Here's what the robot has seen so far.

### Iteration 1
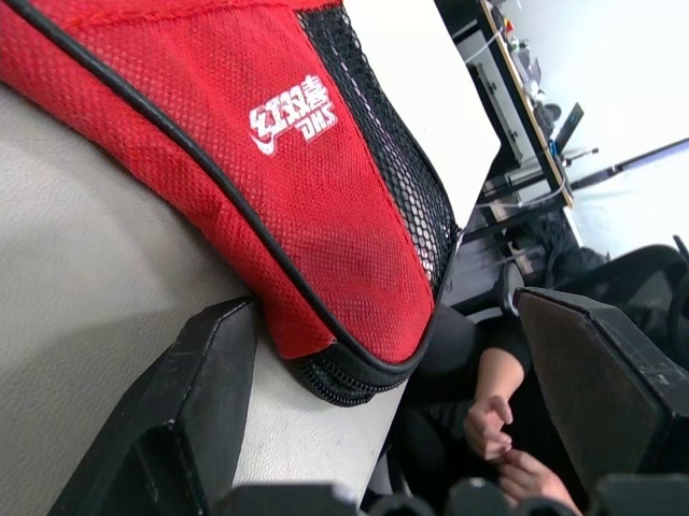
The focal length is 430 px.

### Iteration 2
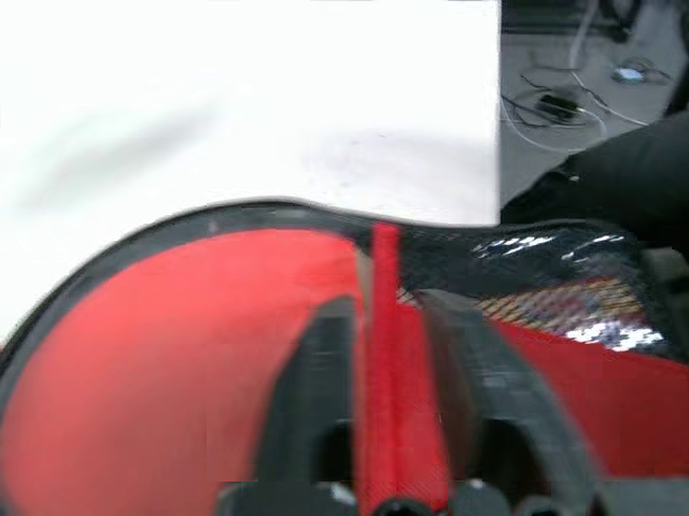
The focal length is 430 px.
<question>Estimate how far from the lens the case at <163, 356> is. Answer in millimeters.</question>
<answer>~117mm</answer>
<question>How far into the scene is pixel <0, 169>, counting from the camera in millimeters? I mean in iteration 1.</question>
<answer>~76mm</answer>
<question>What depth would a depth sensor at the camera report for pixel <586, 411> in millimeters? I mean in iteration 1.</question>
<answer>~76mm</answer>
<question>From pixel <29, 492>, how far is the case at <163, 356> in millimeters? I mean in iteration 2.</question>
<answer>~50mm</answer>
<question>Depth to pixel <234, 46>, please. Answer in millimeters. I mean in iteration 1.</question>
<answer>~110mm</answer>
